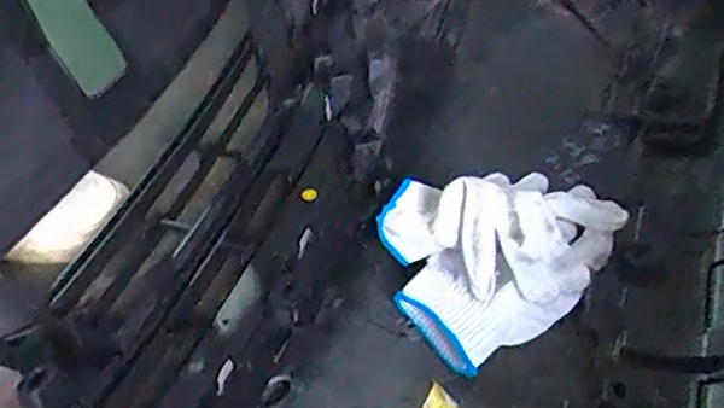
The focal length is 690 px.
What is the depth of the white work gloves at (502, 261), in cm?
52.9
